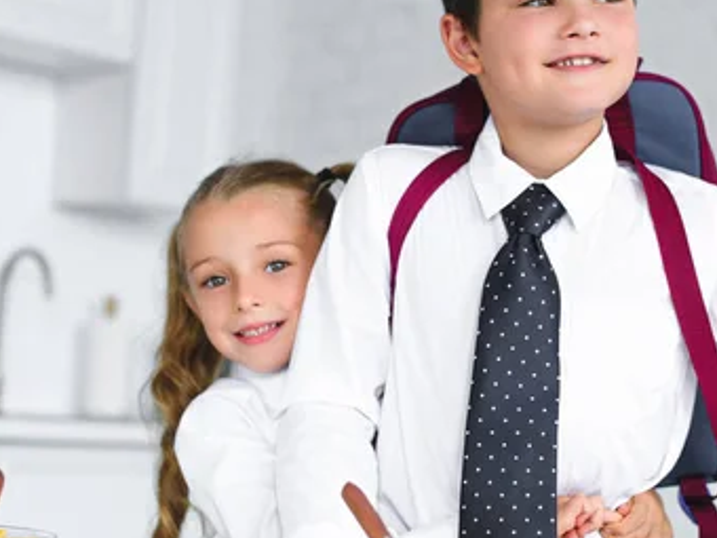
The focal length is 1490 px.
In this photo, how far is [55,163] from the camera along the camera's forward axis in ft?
12.5

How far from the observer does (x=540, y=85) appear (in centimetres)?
131

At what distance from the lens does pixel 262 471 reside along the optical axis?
137 centimetres

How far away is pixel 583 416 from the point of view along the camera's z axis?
1.33m

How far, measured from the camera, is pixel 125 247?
3932 millimetres

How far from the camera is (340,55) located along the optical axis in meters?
3.96

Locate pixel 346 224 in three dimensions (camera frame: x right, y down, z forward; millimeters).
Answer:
(-11, -41, 1388)

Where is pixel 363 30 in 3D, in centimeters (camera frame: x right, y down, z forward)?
(1, -62, 391)

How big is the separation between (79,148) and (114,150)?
0.15m

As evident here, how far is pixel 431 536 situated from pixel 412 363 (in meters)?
0.16

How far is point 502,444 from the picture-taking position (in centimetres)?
128

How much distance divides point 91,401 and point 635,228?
2509mm

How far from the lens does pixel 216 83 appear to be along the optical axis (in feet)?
12.4

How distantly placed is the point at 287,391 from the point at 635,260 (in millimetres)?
340

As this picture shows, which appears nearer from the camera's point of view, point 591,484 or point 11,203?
point 591,484

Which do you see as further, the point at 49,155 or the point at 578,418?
the point at 49,155

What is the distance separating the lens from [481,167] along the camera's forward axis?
1399 mm

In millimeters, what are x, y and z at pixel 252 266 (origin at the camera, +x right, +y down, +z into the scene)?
(-109, -2, 1526)

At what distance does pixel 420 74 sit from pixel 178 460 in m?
2.39

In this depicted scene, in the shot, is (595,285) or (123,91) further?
(123,91)

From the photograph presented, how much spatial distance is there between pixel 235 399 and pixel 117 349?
2305mm
